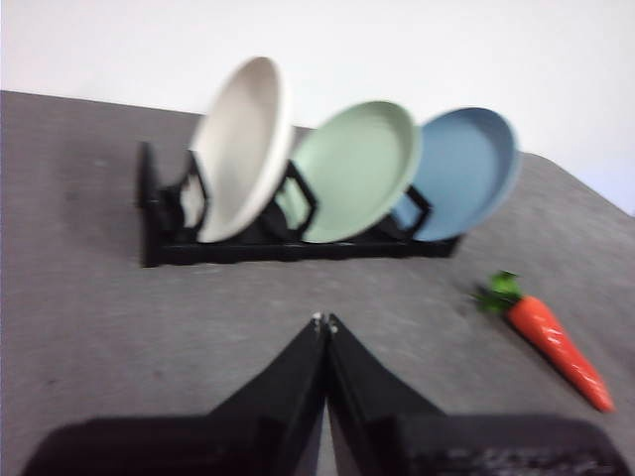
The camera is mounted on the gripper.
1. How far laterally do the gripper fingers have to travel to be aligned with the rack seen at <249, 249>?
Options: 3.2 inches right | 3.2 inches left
3.2 inches left
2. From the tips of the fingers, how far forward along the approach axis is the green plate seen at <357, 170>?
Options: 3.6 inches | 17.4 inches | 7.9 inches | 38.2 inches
17.4 inches
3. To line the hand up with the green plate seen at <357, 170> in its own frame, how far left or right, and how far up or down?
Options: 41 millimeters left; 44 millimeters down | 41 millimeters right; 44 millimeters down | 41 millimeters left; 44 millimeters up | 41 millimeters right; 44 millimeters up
41 millimeters right; 44 millimeters down
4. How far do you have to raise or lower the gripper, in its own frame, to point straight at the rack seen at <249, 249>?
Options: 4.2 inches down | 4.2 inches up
4.2 inches down
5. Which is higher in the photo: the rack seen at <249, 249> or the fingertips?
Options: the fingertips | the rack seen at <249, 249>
the rack seen at <249, 249>
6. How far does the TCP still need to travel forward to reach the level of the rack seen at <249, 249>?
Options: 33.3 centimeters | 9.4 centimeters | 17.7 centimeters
33.3 centimeters
